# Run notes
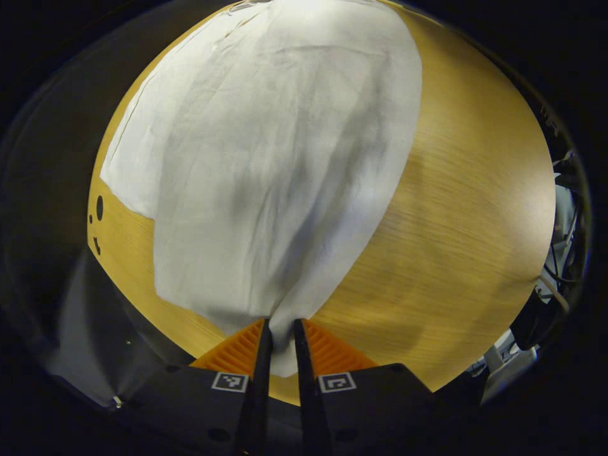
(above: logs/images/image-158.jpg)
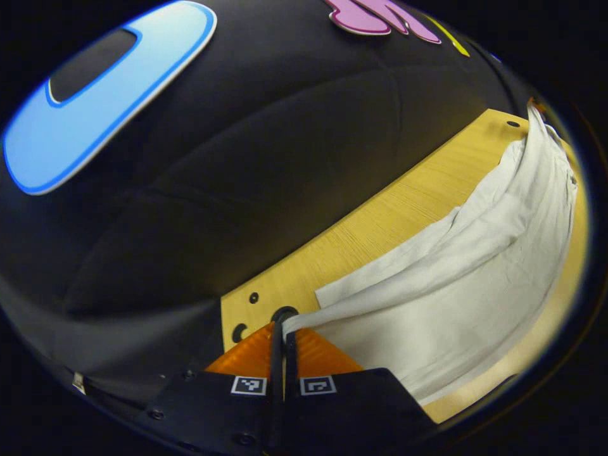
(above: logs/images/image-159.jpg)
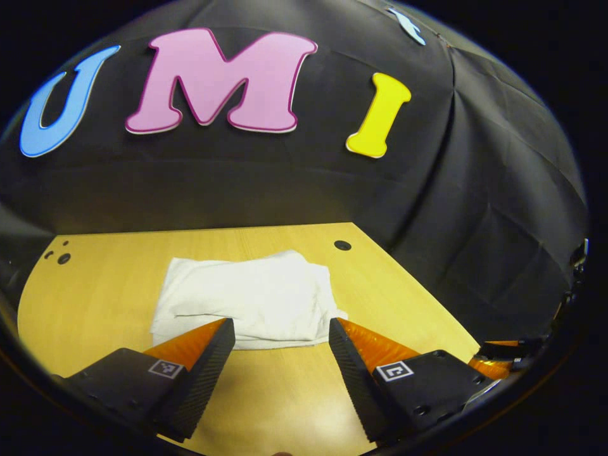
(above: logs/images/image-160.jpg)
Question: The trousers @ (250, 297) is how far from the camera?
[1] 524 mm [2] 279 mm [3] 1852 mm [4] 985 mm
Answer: 2

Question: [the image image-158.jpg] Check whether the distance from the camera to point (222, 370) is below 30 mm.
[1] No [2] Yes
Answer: 1

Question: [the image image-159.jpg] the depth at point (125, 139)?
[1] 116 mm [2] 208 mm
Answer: 1

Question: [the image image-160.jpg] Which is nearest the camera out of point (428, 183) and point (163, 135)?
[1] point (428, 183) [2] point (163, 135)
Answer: 2

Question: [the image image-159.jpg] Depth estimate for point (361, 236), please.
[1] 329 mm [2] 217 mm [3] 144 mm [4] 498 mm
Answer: 1

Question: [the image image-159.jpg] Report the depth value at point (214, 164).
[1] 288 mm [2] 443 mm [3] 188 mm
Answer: 3

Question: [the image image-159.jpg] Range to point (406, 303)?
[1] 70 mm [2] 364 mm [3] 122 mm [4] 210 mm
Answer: 4

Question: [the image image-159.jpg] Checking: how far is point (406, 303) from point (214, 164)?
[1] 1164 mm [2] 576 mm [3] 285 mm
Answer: 3

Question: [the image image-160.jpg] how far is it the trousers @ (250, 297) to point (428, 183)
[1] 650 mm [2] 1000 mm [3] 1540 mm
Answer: 1

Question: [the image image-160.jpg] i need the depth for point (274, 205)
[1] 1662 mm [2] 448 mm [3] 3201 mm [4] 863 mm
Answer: 2

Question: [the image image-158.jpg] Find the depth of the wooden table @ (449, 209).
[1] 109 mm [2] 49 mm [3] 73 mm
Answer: 1

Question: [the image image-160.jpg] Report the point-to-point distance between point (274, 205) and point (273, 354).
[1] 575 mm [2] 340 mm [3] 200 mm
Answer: 2

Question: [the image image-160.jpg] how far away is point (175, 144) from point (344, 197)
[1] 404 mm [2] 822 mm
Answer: 1

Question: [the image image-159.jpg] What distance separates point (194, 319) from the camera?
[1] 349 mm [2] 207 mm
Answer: 1

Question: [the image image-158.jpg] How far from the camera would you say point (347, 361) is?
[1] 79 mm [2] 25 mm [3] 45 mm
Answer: 1

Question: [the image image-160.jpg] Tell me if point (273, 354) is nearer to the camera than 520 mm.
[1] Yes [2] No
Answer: 1

